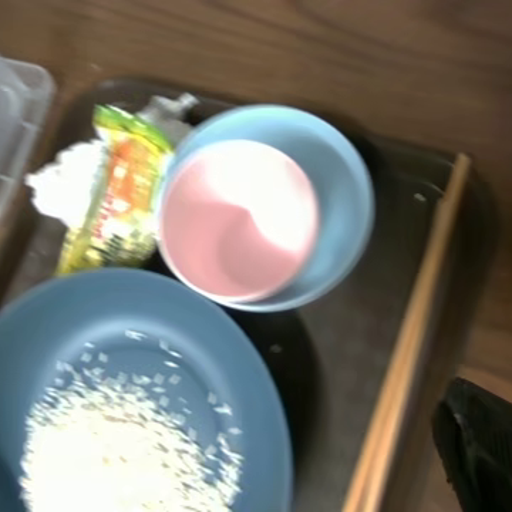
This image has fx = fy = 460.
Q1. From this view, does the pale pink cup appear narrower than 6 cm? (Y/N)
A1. N

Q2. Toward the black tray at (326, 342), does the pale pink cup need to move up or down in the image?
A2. down

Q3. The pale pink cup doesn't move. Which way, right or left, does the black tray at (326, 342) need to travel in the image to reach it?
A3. left

